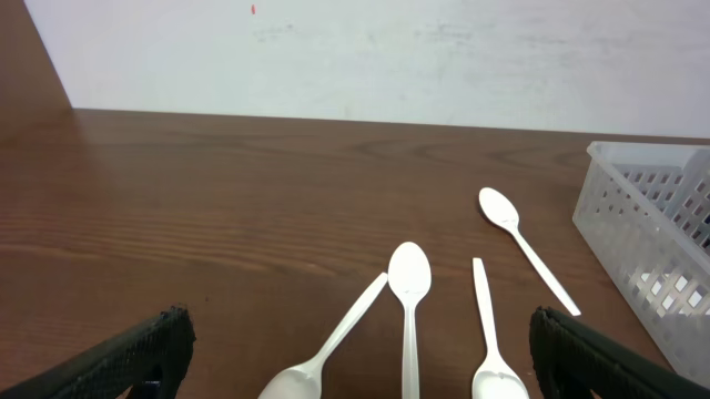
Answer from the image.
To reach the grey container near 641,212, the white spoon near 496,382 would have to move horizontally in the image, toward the right.
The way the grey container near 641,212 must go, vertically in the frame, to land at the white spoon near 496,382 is down.
